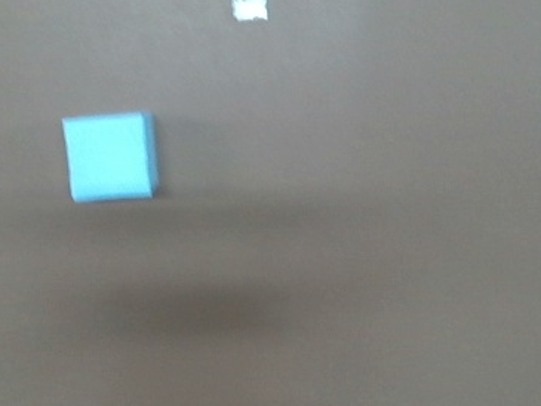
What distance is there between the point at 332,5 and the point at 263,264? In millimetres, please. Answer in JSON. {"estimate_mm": 222}
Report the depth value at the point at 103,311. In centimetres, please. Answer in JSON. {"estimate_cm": 49.7}
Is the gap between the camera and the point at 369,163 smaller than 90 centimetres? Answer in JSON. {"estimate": true}
